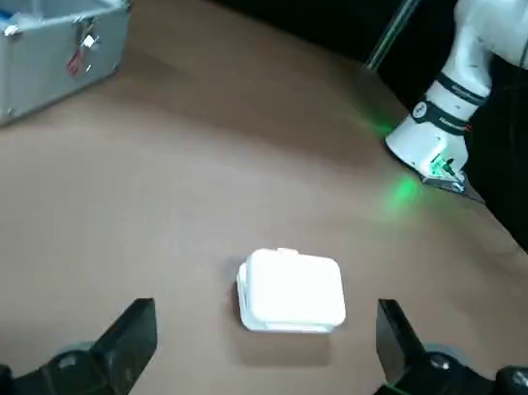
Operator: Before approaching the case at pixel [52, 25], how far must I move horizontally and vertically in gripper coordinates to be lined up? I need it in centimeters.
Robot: left 26.1, then up 19.3
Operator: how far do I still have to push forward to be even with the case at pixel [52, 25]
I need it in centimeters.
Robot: 28.4
